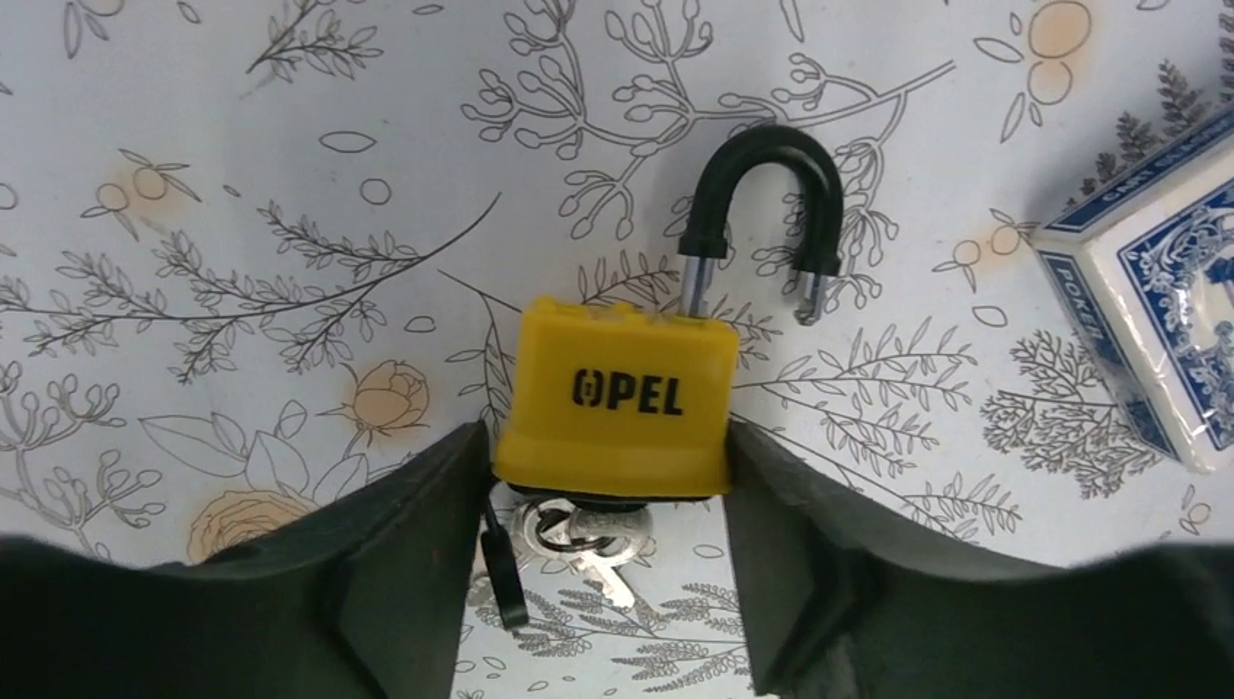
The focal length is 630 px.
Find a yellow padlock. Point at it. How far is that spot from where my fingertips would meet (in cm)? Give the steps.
Where the fingertips would meet: pixel (610, 435), depth ≈ 14.9 cm
Yellow padlock: pixel (623, 370), depth ≈ 11.9 cm
Forward = object depth - fingertip depth = 11.9 - 14.9 = -3.0 cm
Right of the fingertips ≈ 0.3 cm
Down from the fingertips ≈ -1.6 cm
Straight-line distance = sqrt(forward^2 + right^2 + down^2) = sqrt((-3.0)^2 + 0.3^2 + (-1.6)^2) = 3.4 cm
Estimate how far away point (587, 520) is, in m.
0.138
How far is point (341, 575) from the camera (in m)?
0.065
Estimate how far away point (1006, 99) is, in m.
0.131
